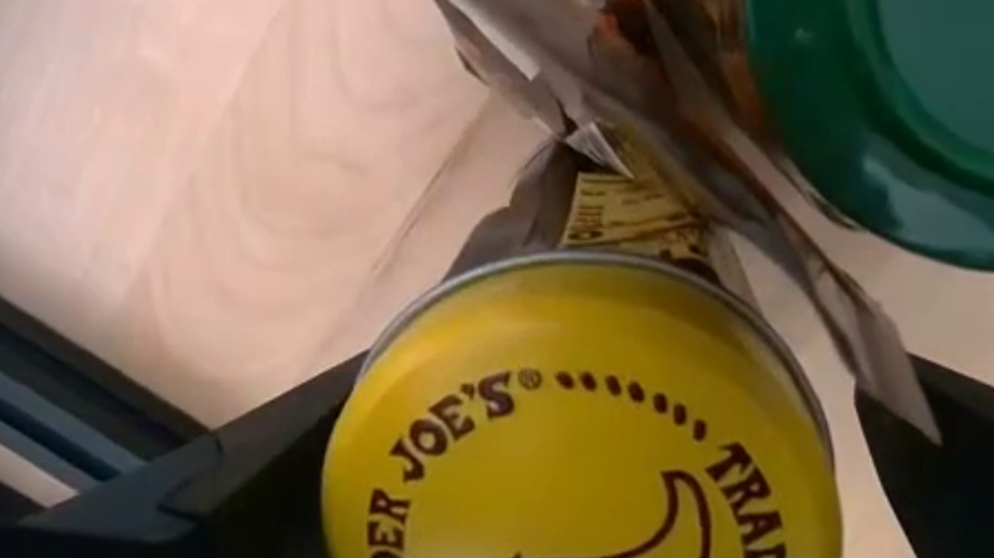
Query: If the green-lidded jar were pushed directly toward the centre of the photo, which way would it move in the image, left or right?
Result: left
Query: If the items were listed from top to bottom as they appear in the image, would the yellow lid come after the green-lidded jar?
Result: yes
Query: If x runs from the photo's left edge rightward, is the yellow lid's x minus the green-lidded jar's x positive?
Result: no
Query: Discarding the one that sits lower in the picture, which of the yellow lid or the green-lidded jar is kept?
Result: the green-lidded jar
